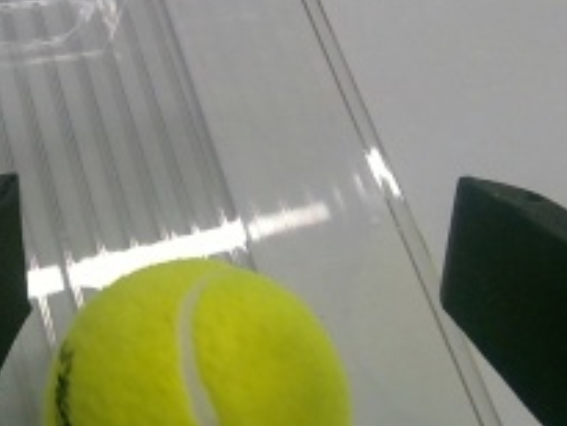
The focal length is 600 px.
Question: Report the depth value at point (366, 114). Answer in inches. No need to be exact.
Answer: 9 inches

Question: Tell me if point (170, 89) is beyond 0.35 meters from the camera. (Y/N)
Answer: N

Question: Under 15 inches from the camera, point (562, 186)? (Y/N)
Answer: Y

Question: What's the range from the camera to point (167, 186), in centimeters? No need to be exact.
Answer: 19 centimeters

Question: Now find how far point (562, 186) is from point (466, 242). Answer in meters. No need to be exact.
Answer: 0.17 meters

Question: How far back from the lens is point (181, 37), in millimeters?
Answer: 213 millimeters

